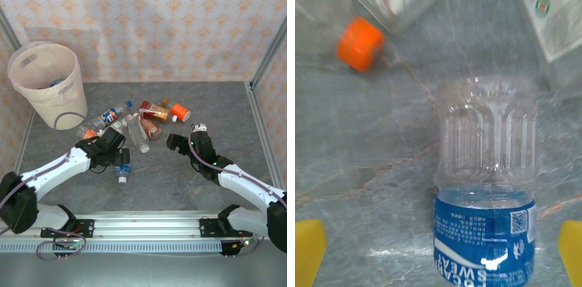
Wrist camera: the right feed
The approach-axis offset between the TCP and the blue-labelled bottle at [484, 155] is 0.045 meters.
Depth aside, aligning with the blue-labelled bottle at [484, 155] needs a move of 0.024 meters to the right and 0.010 meters up.
